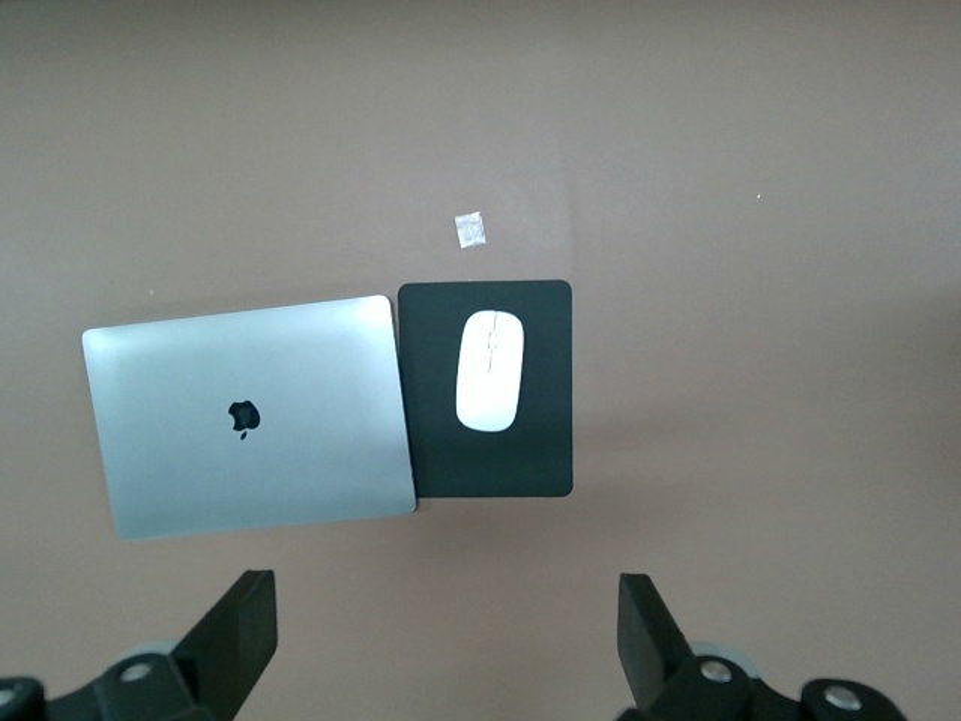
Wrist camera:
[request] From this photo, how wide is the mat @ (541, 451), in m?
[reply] Roughly 0.158 m.
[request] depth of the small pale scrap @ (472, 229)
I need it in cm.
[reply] It's roughly 53.9 cm from the lens.
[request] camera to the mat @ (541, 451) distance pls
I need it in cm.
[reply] Roughly 55.7 cm from the viewpoint.
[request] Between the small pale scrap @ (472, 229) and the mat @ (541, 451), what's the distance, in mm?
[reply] Best guess: 219 mm.
